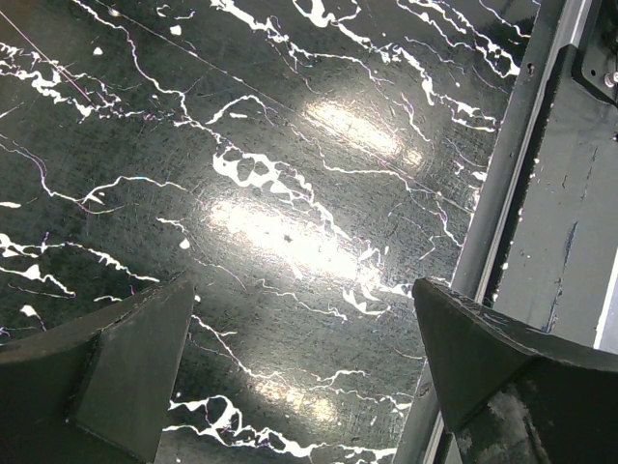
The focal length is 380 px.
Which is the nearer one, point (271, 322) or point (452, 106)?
point (271, 322)

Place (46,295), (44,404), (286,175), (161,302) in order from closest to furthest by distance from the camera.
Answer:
(44,404) → (161,302) → (46,295) → (286,175)

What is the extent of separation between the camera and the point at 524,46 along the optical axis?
1.097 ft

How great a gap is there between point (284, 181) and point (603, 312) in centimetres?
32.2

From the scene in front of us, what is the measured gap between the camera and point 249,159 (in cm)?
25.1

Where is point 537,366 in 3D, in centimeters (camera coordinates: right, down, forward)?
(4.4, 2.5, 7.2)

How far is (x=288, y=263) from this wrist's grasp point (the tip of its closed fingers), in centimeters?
10.8

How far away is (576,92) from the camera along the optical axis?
0.349 m

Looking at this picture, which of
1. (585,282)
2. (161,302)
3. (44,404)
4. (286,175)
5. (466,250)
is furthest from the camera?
(585,282)

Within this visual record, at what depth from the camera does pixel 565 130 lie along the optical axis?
1.126ft

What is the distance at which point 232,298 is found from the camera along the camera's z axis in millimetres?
243

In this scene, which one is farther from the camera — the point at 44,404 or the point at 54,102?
the point at 54,102

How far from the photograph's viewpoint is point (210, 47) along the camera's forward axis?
0.245 meters

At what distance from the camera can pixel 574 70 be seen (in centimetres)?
34.6

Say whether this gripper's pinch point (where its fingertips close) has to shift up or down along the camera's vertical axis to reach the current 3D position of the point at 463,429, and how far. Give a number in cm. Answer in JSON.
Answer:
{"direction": "down", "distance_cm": 3.4}

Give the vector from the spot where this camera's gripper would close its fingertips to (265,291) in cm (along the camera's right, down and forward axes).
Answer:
(-2.8, 1.8, 10.1)

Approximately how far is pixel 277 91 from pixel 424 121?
11.9 cm

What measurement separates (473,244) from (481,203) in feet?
0.116

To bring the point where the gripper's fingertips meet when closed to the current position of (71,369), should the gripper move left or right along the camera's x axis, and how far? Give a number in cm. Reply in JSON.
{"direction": "left", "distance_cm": 4.3}

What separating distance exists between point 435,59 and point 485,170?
3.93 inches

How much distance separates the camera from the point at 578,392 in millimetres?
61

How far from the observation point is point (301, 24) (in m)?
0.267

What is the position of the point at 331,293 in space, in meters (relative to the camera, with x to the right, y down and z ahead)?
(0.015, 0.041, 0.265)

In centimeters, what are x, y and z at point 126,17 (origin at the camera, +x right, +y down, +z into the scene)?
(-11.3, -13.4, 23.0)

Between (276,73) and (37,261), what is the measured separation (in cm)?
18.8

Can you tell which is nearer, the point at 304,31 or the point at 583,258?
the point at 304,31

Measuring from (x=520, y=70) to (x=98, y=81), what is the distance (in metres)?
0.339
